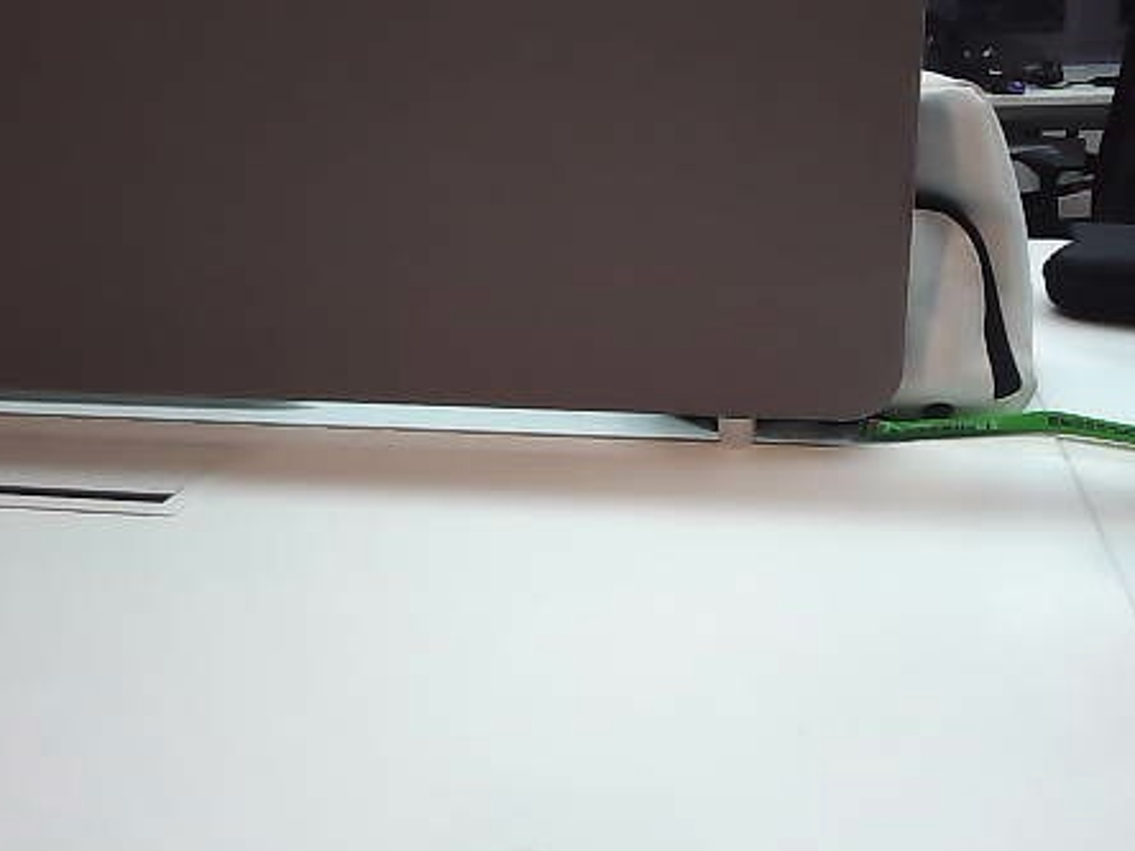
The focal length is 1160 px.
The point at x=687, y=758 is 0.0cm above the table.
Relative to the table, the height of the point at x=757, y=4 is 26.3cm.
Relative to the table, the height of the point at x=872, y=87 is 21.7cm.
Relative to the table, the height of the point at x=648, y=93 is 21.6cm.
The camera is 26.3cm above the table.
